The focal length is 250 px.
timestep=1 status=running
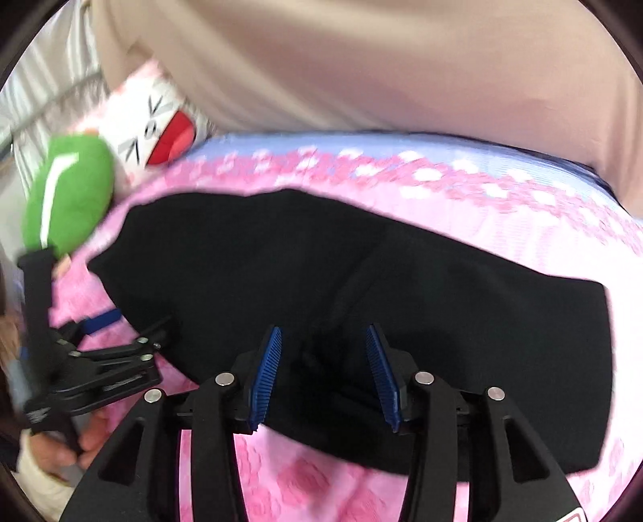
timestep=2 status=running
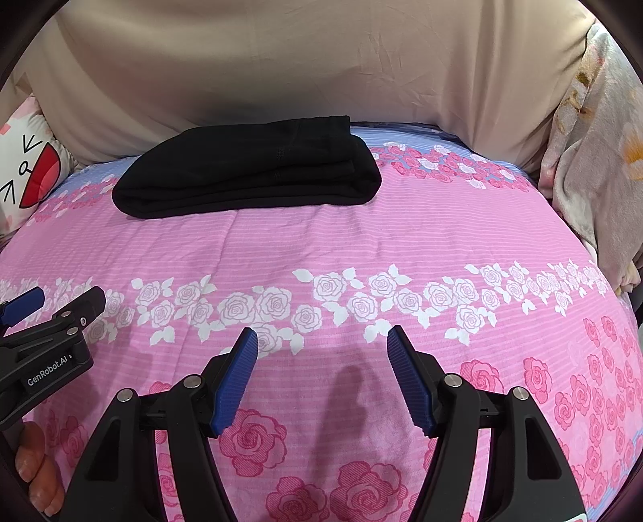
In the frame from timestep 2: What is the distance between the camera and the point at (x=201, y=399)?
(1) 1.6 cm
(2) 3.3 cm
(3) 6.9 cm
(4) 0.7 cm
(3) 6.9 cm
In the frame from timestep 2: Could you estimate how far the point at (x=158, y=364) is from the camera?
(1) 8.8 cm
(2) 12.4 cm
(2) 12.4 cm
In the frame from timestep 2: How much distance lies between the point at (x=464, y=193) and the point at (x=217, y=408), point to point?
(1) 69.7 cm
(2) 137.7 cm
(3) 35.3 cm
(3) 35.3 cm
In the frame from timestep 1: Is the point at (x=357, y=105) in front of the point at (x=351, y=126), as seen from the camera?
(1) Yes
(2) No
(1) Yes
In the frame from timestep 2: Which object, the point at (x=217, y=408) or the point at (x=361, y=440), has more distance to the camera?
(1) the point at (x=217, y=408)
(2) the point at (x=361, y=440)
(2) the point at (x=361, y=440)
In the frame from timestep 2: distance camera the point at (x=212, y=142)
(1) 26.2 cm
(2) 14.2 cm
(1) 26.2 cm
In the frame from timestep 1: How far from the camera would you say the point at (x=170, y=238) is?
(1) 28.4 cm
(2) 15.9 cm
(1) 28.4 cm
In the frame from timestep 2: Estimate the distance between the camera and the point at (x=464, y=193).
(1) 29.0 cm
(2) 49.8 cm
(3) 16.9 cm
(1) 29.0 cm
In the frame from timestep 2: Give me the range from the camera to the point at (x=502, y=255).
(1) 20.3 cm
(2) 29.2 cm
(1) 20.3 cm
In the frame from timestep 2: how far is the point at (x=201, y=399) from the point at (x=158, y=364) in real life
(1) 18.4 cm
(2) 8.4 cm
(2) 8.4 cm
